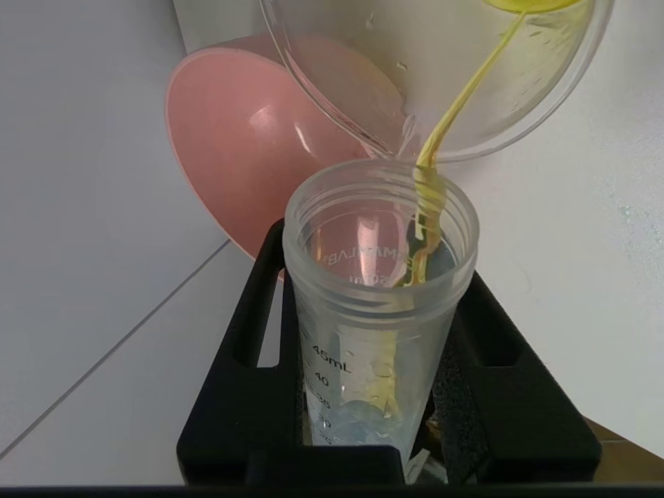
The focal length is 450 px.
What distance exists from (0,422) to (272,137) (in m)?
0.28

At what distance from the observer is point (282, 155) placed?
0.948ft

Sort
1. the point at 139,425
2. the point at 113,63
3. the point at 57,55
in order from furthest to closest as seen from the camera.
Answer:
the point at 139,425 → the point at 113,63 → the point at 57,55

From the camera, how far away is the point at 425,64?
0.741 ft

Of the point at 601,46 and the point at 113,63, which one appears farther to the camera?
the point at 113,63

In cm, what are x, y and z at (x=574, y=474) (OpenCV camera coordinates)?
(3.4, 3.2, 6.4)

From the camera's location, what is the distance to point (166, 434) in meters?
0.50

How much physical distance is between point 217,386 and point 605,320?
0.863 ft

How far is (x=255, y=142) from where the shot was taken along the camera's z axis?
28.0 centimetres

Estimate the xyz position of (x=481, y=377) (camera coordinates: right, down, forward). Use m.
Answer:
(0.025, 0.021, 0.075)

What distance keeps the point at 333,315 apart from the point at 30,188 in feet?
0.84

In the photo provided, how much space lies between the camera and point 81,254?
12.18 inches

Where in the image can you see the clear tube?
(377, 326)

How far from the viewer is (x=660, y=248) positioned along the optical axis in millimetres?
216

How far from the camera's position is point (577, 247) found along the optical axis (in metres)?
0.24

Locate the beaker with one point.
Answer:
[526, 104]

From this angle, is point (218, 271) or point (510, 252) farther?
point (218, 271)

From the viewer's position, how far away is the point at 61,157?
267mm

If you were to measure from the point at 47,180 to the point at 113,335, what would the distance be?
0.506 ft
